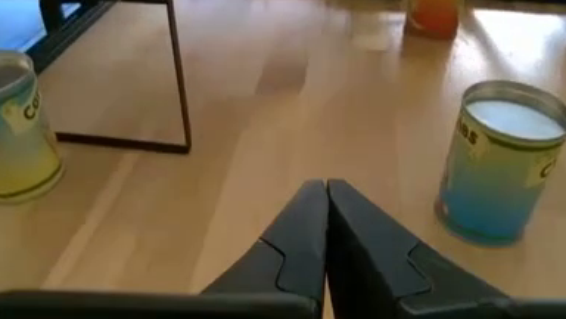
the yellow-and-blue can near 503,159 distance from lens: 29.2 centimeters
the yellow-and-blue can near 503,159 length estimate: 11.1 centimeters
